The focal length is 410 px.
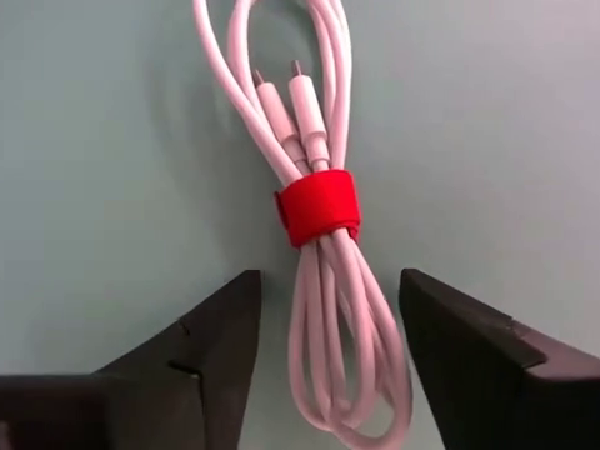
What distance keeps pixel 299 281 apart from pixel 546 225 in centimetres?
7.9

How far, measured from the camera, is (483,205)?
0.398 ft

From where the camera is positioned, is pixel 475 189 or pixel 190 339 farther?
pixel 475 189

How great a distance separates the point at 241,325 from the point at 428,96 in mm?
89

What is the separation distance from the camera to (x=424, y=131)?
0.122m

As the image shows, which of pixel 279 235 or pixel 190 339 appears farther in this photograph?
pixel 279 235

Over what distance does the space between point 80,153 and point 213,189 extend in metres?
0.039

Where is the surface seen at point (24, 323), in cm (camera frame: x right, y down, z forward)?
(-7.5, 2.7, 11.0)

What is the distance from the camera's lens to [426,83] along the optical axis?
0.124 metres

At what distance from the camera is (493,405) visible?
0.066 meters

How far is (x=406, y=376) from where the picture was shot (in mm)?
96

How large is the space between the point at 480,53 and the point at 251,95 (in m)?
0.075

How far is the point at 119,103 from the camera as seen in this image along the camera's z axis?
0.385ft

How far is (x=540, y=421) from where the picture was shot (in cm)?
5.5

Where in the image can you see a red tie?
(316, 199)

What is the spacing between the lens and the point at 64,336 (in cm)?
11.0

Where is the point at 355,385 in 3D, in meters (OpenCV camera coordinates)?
(0.015, 0.044, 0.111)

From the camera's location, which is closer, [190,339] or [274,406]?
[190,339]
